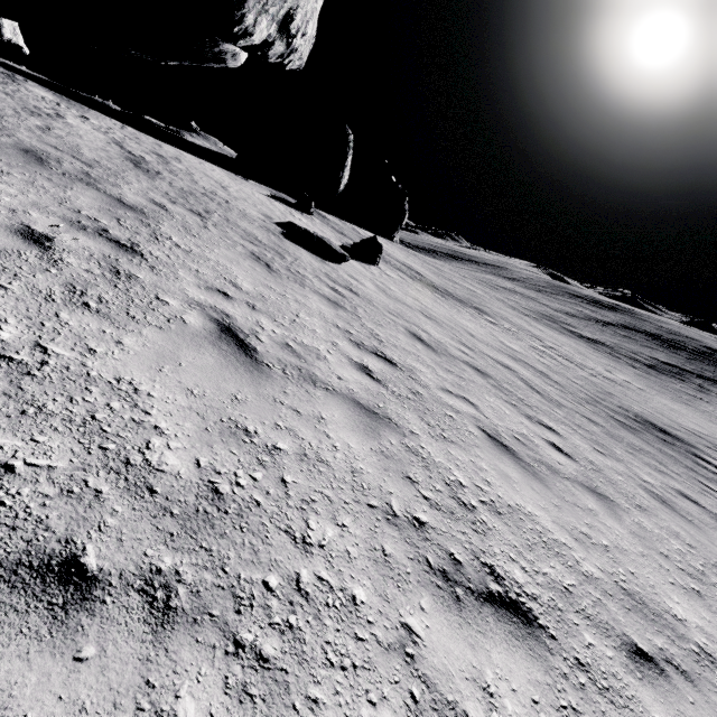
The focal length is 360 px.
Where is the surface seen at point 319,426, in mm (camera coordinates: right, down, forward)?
(-376, 659, 3484)

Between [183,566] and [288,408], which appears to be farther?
[288,408]

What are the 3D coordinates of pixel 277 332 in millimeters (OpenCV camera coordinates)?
(-1115, -361, 4922)

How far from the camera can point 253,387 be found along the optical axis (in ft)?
11.5

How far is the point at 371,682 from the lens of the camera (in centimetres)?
178

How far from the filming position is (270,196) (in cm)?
2002

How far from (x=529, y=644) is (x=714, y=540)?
6.62 meters

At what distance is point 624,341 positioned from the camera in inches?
1502

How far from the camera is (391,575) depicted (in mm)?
2400

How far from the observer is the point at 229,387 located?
3.30 metres

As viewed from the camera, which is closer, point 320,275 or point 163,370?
point 163,370

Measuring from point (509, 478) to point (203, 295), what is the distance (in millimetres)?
4666

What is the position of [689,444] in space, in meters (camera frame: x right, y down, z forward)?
(12.96, 3.36, 14.04)

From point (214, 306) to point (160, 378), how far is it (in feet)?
6.23

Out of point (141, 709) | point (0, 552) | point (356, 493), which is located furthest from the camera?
point (356, 493)

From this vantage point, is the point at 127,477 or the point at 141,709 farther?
the point at 127,477

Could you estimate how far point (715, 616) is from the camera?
13.4 feet

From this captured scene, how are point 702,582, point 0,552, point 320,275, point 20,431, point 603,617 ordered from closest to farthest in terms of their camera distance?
point 0,552
point 20,431
point 603,617
point 702,582
point 320,275

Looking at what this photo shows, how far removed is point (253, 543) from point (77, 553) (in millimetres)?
837

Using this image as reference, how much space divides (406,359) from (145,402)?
16.5 ft

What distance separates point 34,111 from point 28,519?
12.4m

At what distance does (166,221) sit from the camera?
682 cm

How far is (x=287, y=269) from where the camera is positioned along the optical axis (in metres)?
8.28
